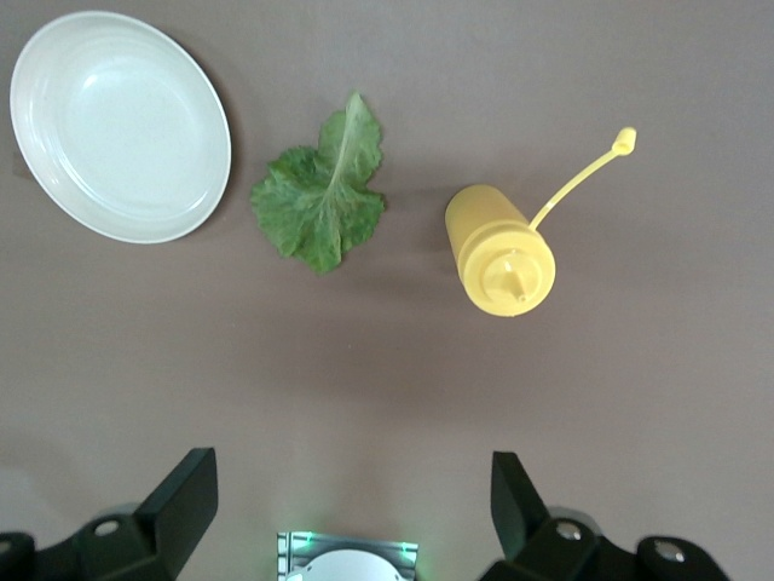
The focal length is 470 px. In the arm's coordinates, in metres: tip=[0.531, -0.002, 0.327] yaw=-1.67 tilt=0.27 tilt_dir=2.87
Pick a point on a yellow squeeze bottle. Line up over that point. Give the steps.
Yellow squeeze bottle: pixel (506, 266)
Where the gripper would land: (390, 229)
Offset right in the picture: about 0.081 m
Offset up in the picture: about 0.018 m (as if seen from straight overhead; perspective puts the point's pixel below the landing spot)
Picture right, in the arm's axes = (cos(yaw), sin(yaw)) = (cos(-1.67), sin(-1.67)) = (-0.099, -0.995)
Picture up, in the arm's axes = (-sin(yaw), cos(yaw)) = (0.995, -0.099)
Move = offset right * picture right + offset up * picture up = 0.081 * (-0.099, -0.995) + 0.018 * (0.995, -0.099) = (0.010, -0.082) m
Goal = tip + move = (0.531, -0.002) + (0.010, -0.082) = (0.541, -0.084) m
Length of the move = sqrt(0.010^2 + (-0.082)^2) = 0.083 m
Lined up already (within 0.02 m)? 0.083 >= 0.02, so no
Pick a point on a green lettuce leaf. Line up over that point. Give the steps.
Green lettuce leaf: pixel (316, 208)
Where the gripper would land: (390, 229)
Offset right in the picture: about -0.070 m
Offset up in the picture: about 0.025 m
Picture right, in the arm's axes = (cos(yaw), sin(yaw)) = (cos(-1.67), sin(-1.67)) = (-0.099, -0.995)
Picture up, in the arm's axes = (-sin(yaw), cos(yaw)) = (0.995, -0.099)
Move = offset right * picture right + offset up * picture up = -0.070 * (-0.099, -0.995) + 0.025 * (0.995, -0.099) = (0.032, 0.067) m
Goal = tip + move = (0.531, -0.002) + (0.032, 0.067) = (0.563, 0.065) m
Length of the move = sqrt(0.032^2 + 0.067^2) = 0.074 m
Lined up already (within 0.02 m)? 0.074 >= 0.02, so no
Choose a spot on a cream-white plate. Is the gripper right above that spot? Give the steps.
Cream-white plate: pixel (119, 118)
Where the gripper would land: (390, 229)
Offset right in the picture: about -0.252 m
Offset up in the picture: about 0.110 m
Picture right, in the arm's axes = (cos(yaw), sin(yaw)) = (cos(-1.67), sin(-1.67)) = (-0.099, -0.995)
Picture up, in the arm's axes = (-sin(yaw), cos(yaw)) = (0.995, -0.099)
Move = offset right * picture right + offset up * picture up = -0.252 * (-0.099, -0.995) + 0.110 * (0.995, -0.099) = (0.134, 0.240) m
Goal = tip + move = (0.531, -0.002) + (0.134, 0.240) = (0.665, 0.238) m
Length of the move = sqrt(0.134^2 + 0.240^2) = 0.275 m
Lined up (within 0.02 m)? 0.275 >= 0.02, so no
